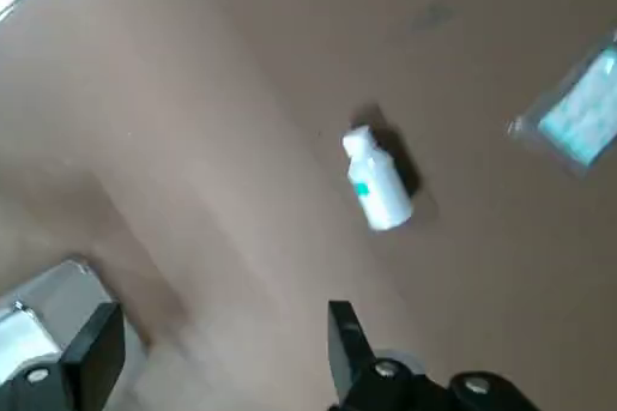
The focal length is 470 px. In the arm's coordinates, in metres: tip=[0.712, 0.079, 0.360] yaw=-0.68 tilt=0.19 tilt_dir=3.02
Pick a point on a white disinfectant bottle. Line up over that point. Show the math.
White disinfectant bottle: at (379, 188)
Where the gripper would land: (301, 132)
Offset right in the image ≈ 0.080 m
Offset up in the image ≈ -0.048 m
Image right, in the arm's axes = (cos(yaw), sin(yaw)) = (cos(-0.68), sin(-0.68)) = (0.778, -0.629)
Image up, in the arm's axes = (-sin(yaw), cos(yaw)) = (0.629, 0.778)
Move = offset right × image right + offset up × image up = 0.080 × (0.778, -0.629) + (-0.048) × (0.629, 0.778) = (0.032, -0.088) m
New position = tip + move = (0.712, 0.079) + (0.032, -0.088) = (0.744, -0.009) m
Length of the move = √(0.032² + (-0.088)²) = 0.094 m
Lined up before the move (within 0.02 m)? 0.094 ≥ 0.02, so no
